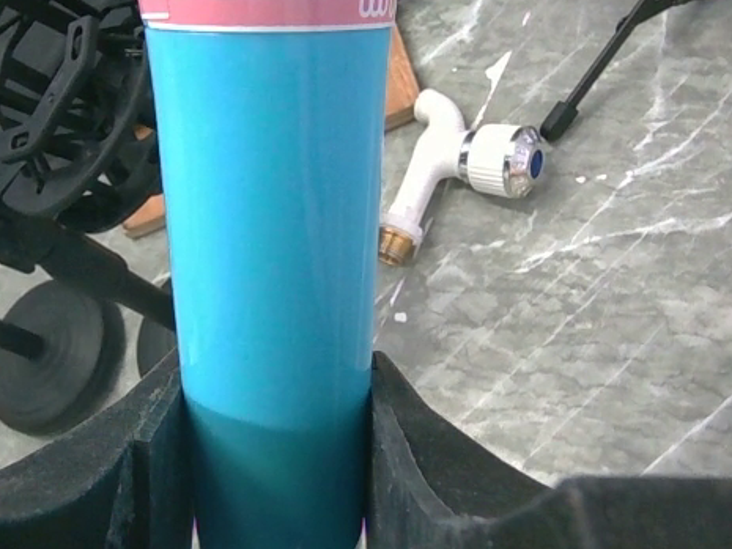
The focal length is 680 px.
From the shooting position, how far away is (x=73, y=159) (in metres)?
0.218

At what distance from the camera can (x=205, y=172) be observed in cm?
9.0

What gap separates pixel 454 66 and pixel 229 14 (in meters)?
0.370

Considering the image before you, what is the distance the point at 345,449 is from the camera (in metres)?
0.111

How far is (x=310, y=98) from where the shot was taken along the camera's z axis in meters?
0.087

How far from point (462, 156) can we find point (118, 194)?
19.9cm

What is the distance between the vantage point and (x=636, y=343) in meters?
0.338

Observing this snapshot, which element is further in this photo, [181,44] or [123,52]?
[123,52]

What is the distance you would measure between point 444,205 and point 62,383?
0.875 ft

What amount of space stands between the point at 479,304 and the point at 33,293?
1.009 ft

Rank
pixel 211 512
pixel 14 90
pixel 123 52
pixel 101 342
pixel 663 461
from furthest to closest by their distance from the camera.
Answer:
pixel 101 342 → pixel 663 461 → pixel 14 90 → pixel 123 52 → pixel 211 512

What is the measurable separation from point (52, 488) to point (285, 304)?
3.9 centimetres

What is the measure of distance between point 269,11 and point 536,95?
34.8 centimetres

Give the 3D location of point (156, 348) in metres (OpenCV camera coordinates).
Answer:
(-0.129, 0.045, 0.411)

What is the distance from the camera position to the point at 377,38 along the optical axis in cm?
9.2

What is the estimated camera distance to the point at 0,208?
25.2 centimetres

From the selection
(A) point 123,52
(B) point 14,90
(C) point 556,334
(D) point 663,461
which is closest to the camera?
(A) point 123,52

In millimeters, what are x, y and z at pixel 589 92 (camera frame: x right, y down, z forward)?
(124, -103, 394)

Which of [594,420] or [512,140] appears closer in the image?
[594,420]

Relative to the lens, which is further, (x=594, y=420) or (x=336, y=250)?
(x=594, y=420)

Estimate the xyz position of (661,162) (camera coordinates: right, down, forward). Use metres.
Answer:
(0.152, -0.058, 0.366)

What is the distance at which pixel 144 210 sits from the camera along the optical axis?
458 millimetres

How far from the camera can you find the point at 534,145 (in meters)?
0.359
